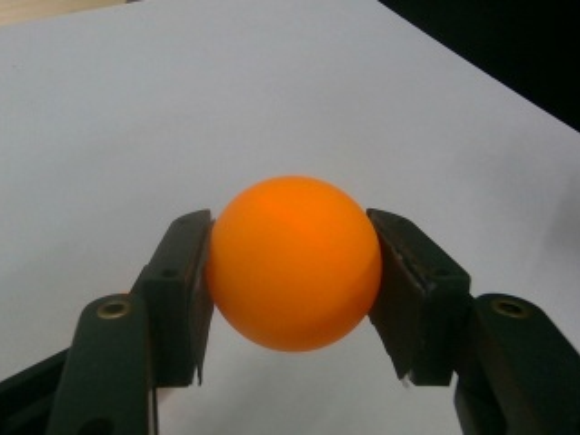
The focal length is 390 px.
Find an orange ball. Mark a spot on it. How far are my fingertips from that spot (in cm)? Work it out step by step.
Where the fingertips would meet: at (283, 243), depth ≈ 11.4 cm
Orange ball: at (294, 260), depth ≈ 6.8 cm
Ahead = object depth − fingertip depth = 6.8 − 11.4 = -4.6 cm
Right of the fingertips ≈ -0.2 cm
Down from the fingertips ≈ 0.0 cm
Distance = √(ahead² + right² + down²) = √((-4.6)² + (-0.2)² + 0.0²) = 4.6 cm
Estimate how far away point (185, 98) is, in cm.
28.8
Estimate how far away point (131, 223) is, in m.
0.22
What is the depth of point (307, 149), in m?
0.29
